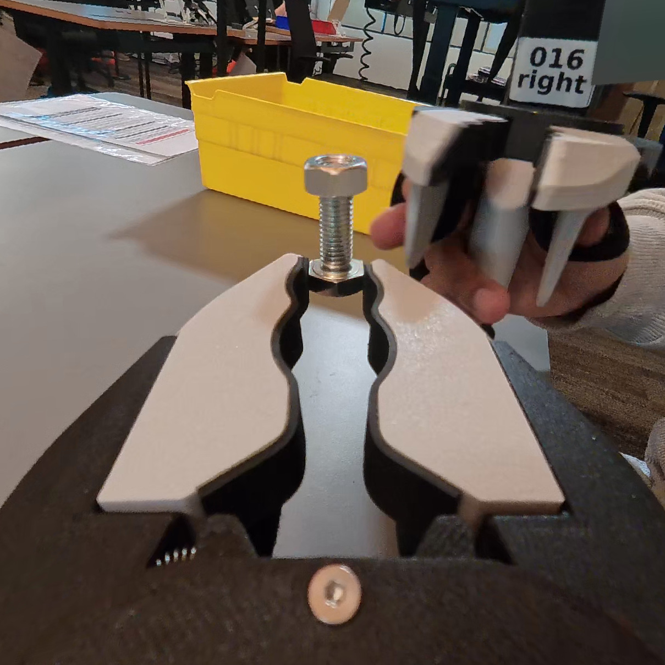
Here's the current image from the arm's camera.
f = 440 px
depth reading for the surface at (631, 286) - 262 mm
distance between the surface at (418, 499) and the surface at (631, 286) - 260 mm
the surface at (418, 499) observed depth - 72 mm
camera-to-surface at (416, 192) distance - 148 mm
the surface at (503, 410) distance from viewpoint - 78 mm
the surface at (510, 230) distance to camera - 189 mm
the surface at (361, 346) camera distance - 291 mm
